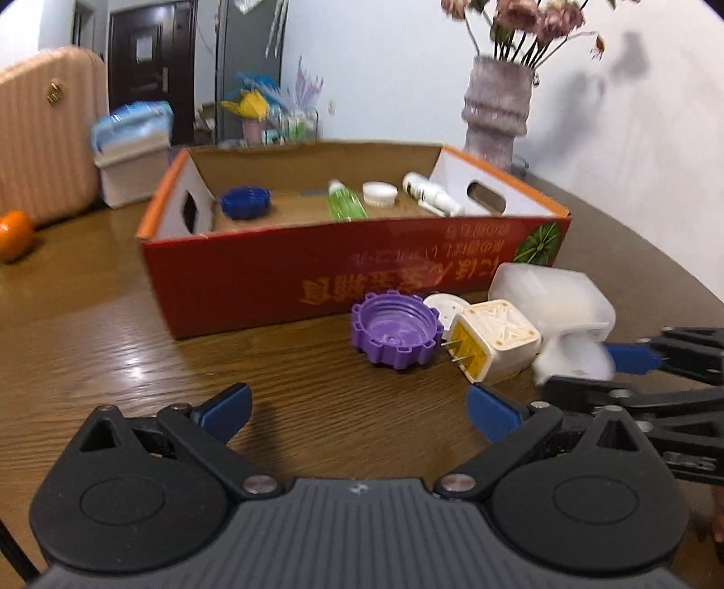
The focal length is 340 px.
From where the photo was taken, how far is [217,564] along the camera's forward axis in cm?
3.6

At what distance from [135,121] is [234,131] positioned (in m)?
2.638

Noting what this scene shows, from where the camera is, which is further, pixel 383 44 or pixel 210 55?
pixel 210 55

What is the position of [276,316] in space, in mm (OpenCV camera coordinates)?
(-52, 9, 202)

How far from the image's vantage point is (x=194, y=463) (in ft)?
0.224

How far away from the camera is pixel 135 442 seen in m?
0.067

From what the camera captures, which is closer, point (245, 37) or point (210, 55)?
point (245, 37)

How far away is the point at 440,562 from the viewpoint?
39 mm

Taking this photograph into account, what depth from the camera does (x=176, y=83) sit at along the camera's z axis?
3112 mm

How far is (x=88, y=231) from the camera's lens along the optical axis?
292 mm

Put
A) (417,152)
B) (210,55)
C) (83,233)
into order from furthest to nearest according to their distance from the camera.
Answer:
1. (210,55)
2. (417,152)
3. (83,233)

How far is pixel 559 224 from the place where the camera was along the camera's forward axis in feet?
0.800

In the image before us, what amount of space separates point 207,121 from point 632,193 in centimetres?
386.4

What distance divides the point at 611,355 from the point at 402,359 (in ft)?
0.417

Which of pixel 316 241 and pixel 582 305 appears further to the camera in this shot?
pixel 582 305

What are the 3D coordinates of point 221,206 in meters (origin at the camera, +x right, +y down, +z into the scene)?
(-0.142, -0.097, 0.314)

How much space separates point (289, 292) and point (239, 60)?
9.495ft

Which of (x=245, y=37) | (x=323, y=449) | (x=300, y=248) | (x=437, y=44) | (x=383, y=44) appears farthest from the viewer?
(x=245, y=37)

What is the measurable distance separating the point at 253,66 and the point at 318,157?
2.680 metres

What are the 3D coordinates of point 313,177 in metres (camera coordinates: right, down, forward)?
(-0.055, -0.145, 0.372)

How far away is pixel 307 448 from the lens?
146mm

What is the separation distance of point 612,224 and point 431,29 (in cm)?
89.7

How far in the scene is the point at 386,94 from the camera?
1.190 metres
